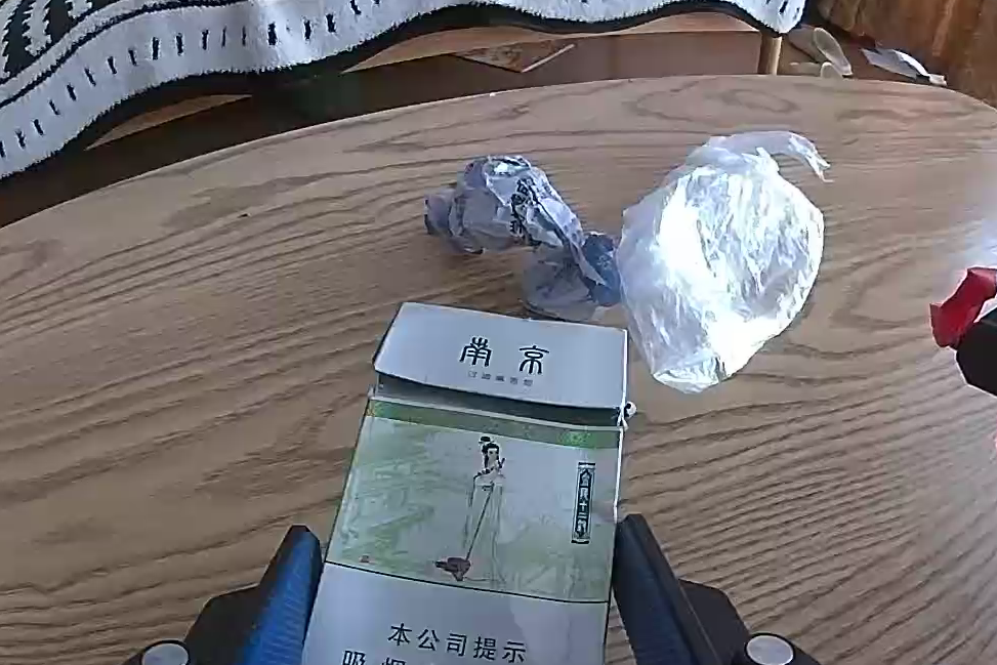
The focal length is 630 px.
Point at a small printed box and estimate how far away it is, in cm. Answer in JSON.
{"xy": [454, 649], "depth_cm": 9.6}
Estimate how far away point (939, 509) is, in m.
0.161
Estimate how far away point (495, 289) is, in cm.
23.0
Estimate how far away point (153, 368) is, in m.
0.212
